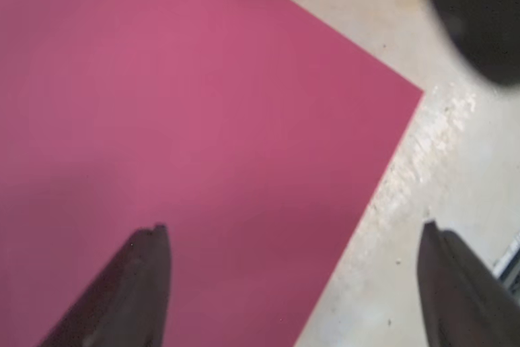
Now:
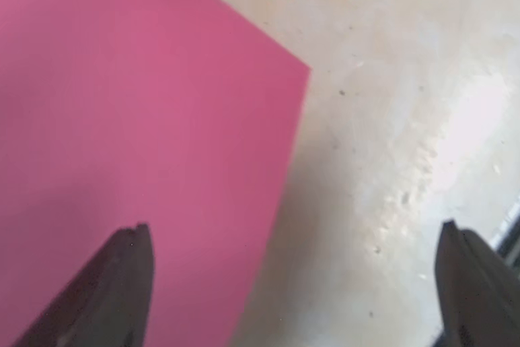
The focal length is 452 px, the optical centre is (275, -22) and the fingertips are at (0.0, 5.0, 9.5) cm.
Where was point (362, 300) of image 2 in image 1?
[382, 309]
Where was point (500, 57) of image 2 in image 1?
out of view
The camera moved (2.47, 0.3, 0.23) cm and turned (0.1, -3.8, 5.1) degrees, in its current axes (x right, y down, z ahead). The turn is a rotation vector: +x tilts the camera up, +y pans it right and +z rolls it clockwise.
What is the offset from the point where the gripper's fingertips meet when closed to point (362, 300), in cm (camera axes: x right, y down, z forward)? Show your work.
In image 1: (382, 309)
Lens distortion: small
Without the rotation = (382, 309) rotated by (-0.1, 3.8, -5.1) degrees = (444, 305)
Shift in x = 444 - 362 = 82 px
Pixels from centre = 444 - 275 = 169 px
Depth = (focal length * move right - pixels from centre * move ahead) / shift = (452 * 2.47 - 169 * 0.23) / 82 = (1116.44 - 38.87) / 82 = 1077.57 / 82 = 13.1 cm
Right of the camera ≈ 2.5 cm
Down from the camera ≈ 8.7 cm
From the fingertips = (right, down, depth) - fingertips = (2.5, 8.7, 13.1) - (0.0, 5.0, 9.5) = (2.5, 3.7, 3.6) cm
If I closed now, would that point be between the fingertips? no
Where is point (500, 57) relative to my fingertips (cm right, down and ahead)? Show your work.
In image 1: out of view, so can't triangulate
Depth by eye ≈ 15.4 cm
Right of the camera ≈ 7.7 cm
Down from the camera ≈ 2.5 cm
From the fingertips = (right, down, depth) - fingertips = (7.7, 2.5, 15.4) - (0.0, 5.0, 9.5) = (7.7, -2.5, 5.9) cm
If I closed now, would that point be between the fingertips? no
